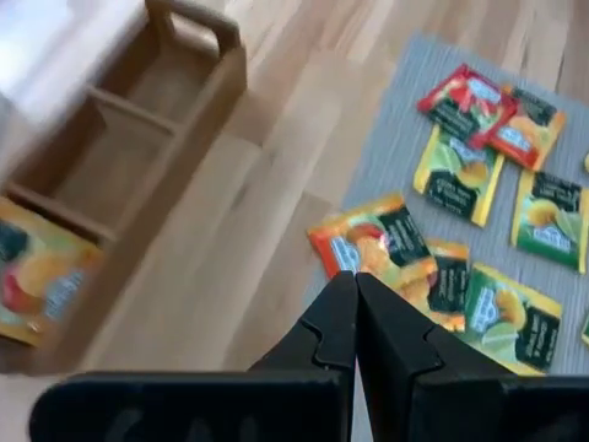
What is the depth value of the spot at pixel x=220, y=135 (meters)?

0.319 meters

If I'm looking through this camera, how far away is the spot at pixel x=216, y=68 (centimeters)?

28.2 centimeters

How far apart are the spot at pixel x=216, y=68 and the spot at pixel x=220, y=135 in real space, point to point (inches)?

2.1 inches

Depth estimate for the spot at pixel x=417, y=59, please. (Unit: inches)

14.2 inches

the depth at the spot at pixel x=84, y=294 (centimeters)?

22.9 centimeters

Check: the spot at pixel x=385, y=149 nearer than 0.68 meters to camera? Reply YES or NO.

YES

